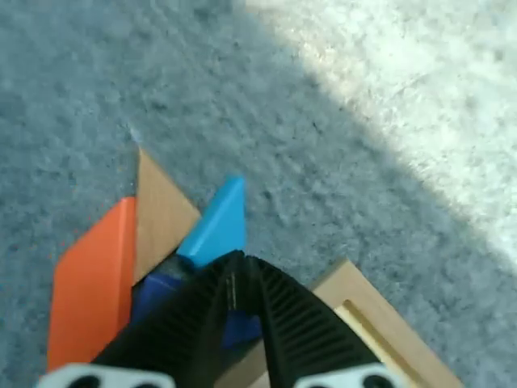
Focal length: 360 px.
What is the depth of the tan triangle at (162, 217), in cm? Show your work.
Real size ≈ 2.1 cm
Edge pixels: (136, 216), (197, 219)
Apparent size = √((197 − 136)² + (219 − 216)²) = 61 px
Distance from the camera = focal length × real size ÷ apparent size = 360 × 2.1 ÷ 61 = 12.4 cm
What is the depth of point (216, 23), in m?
0.129
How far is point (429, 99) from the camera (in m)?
0.131
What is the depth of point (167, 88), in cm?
13.0
